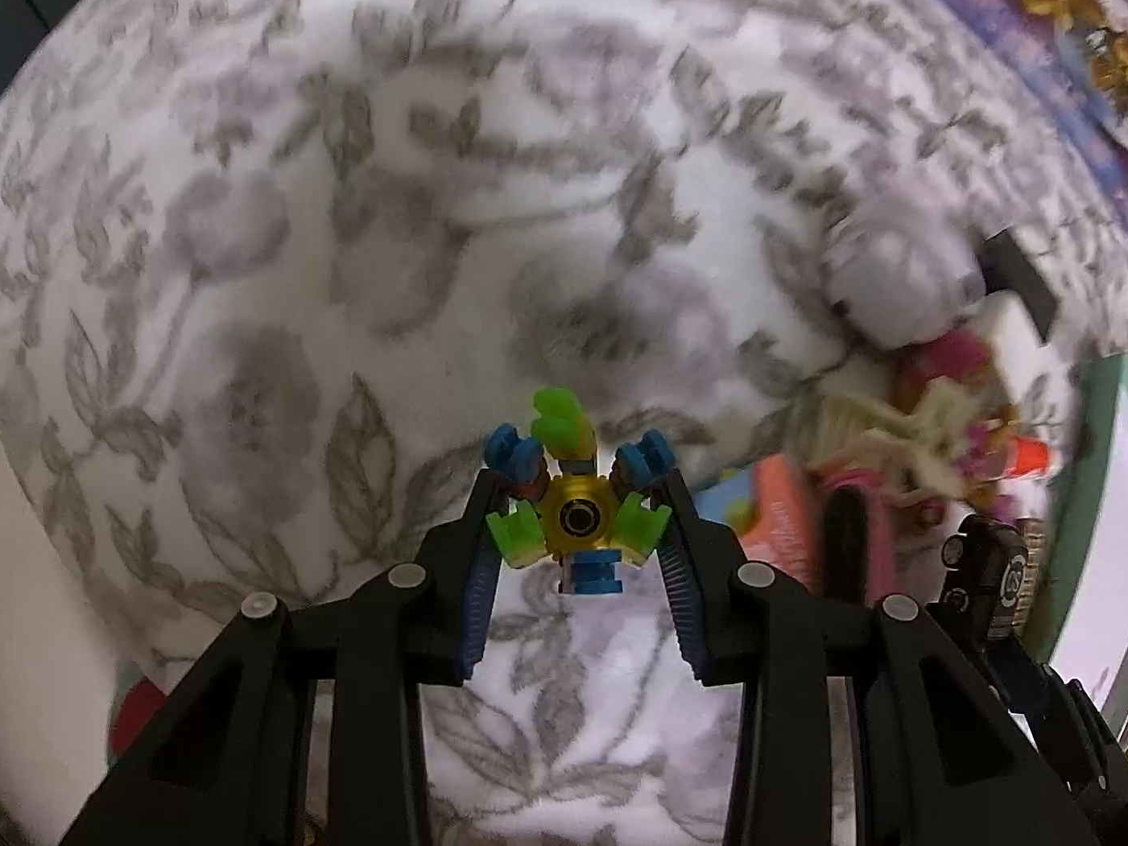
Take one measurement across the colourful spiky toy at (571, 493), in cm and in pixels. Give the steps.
True span ≈ 3.9 cm
Endpoints: (484, 454), (660, 534)
Apparent span = sqrt((660 - 484)^2 + (534 - 454)^2) = 193 px
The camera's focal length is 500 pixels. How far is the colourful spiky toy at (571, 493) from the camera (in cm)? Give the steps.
Distance = focal length * true span / apparent span = 500 * 3.9 / 193 = 10.1 cm
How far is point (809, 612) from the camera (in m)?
0.062
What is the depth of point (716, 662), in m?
0.061
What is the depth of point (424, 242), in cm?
15.7
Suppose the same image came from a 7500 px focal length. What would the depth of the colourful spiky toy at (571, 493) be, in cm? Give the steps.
Distance = focal length * true span / apparent span = 7500 * 3.9 / 193 = 151.6 cm
